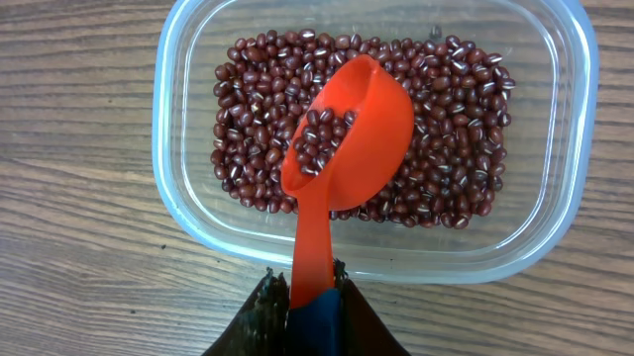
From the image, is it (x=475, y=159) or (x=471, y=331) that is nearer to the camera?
(x=475, y=159)

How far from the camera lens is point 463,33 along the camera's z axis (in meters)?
0.18

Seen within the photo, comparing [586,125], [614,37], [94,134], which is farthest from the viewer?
[94,134]

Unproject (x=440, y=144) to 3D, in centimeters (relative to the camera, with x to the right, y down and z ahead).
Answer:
(5.9, -1.5, 15.2)

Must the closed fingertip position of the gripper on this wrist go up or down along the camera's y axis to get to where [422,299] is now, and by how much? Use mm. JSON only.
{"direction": "down", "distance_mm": 37}

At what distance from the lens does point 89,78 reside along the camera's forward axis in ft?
0.69

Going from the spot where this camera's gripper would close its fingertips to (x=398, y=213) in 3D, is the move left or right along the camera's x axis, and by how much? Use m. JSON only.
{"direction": "right", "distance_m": 0.041}

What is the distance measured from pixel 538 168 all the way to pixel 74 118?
0.945ft

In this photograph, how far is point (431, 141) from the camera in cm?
15.4

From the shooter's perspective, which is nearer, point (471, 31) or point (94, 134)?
point (471, 31)

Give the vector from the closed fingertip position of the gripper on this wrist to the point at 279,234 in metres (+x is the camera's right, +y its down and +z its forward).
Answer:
(-0.021, 0.001, 0.103)

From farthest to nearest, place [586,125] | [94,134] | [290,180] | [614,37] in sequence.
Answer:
[94,134]
[614,37]
[290,180]
[586,125]

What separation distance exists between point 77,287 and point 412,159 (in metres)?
0.23

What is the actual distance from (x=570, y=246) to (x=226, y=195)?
0.20 metres

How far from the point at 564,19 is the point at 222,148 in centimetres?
14.2

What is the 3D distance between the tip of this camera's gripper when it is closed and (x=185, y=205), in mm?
66

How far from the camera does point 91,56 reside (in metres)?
0.21

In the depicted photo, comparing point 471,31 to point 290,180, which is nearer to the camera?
point 290,180

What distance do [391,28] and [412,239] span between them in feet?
0.40

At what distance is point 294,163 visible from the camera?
15.0 cm

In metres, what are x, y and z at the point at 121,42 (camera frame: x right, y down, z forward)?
(-0.124, -0.087, 0.205)

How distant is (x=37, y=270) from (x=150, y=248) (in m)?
0.09

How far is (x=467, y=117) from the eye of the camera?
0.15 metres

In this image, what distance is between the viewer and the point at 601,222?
0.571 ft

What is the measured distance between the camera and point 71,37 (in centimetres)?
20.9

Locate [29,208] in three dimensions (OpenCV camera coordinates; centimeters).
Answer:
(-19.7, 2.2, 22.0)

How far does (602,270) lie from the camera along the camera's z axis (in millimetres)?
175
